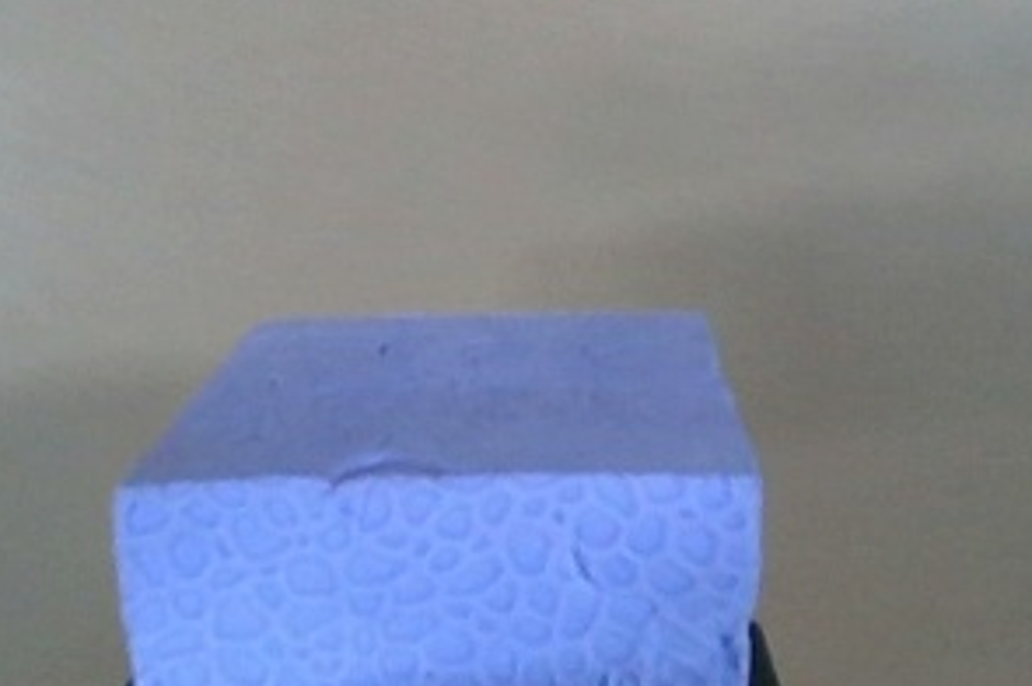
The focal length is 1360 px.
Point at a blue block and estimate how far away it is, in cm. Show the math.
Pixel: (442, 551)
Opposite edges: (122, 610), (758, 505)
Span in the image = sqrt((758 - 122)^2 + (610 - 505)^2) = 645 px
Physical span: about 5.9 cm
Distance = focal length * physical span / span in the image = 1360 * 5.9 / 645 = 12.4 cm
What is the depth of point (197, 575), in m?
0.124
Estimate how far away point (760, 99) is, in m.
0.330
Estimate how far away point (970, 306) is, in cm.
33.9
